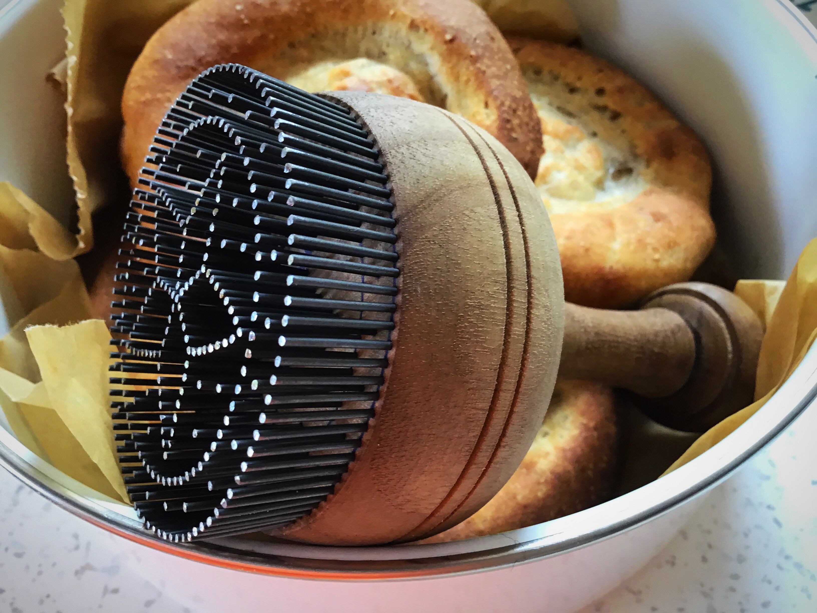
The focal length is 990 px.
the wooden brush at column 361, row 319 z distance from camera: 17 cm.
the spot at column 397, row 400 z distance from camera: 17 cm.
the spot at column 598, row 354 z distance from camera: 24 cm.
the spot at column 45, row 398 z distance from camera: 23 cm.
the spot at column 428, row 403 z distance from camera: 17 cm.
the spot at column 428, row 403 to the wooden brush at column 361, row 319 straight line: 2 cm.
